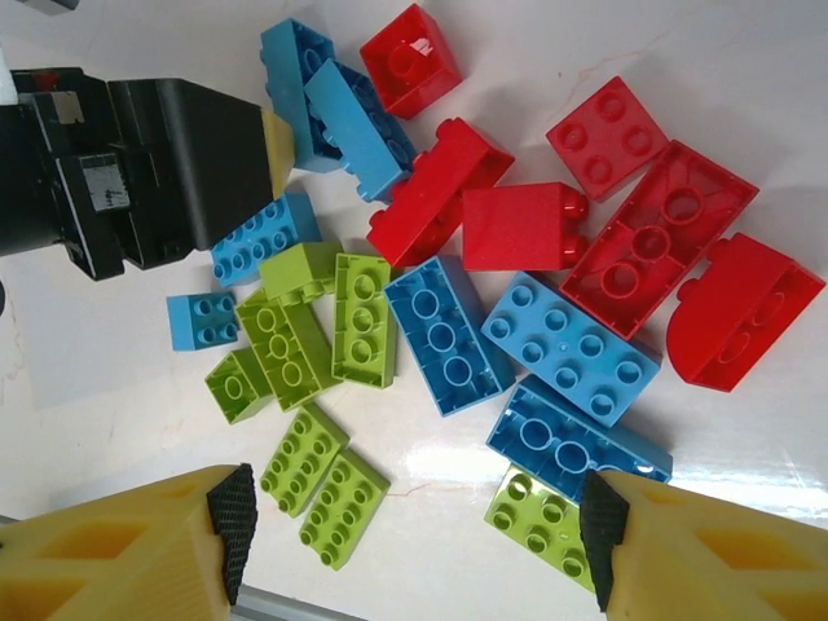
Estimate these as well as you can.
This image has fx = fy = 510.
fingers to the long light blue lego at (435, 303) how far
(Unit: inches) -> 5.4 inches.
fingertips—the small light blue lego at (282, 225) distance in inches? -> 7.6 inches.
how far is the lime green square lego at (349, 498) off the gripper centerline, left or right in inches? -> 1.4 inches left.
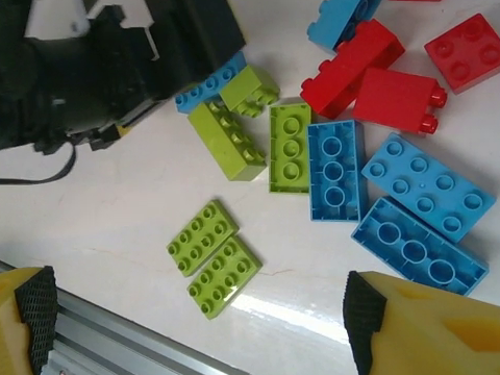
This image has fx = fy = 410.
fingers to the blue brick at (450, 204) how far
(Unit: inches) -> 7.5 inches.
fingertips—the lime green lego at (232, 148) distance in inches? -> 8.0 inches.
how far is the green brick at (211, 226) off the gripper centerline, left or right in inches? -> 0.4 inches right.
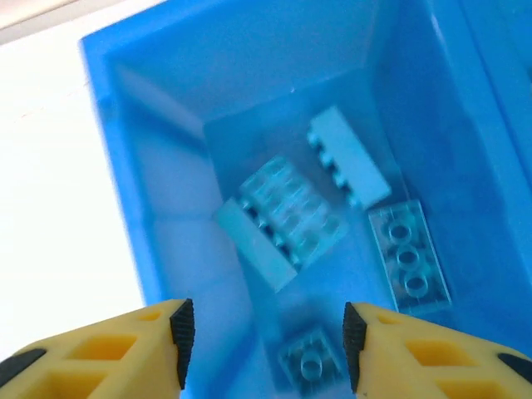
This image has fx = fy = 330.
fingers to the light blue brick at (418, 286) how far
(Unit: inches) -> 5.4 inches.
